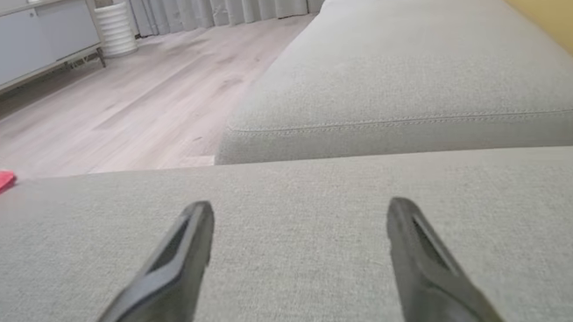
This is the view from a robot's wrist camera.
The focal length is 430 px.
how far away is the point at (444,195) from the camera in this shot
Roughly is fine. The point at (444,195) sits about 31 centimeters away.
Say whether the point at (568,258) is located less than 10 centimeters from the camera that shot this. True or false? false
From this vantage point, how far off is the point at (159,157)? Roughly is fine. About 145 centimeters.
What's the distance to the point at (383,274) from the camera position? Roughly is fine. The point at (383,274) sits about 25 centimeters away.
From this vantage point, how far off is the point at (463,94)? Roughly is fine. 57 centimeters or so.
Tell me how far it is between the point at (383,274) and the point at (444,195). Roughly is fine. Just about 10 centimeters.
